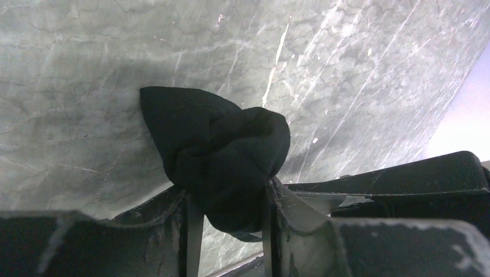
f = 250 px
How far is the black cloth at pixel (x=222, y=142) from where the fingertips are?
3.1 centimeters
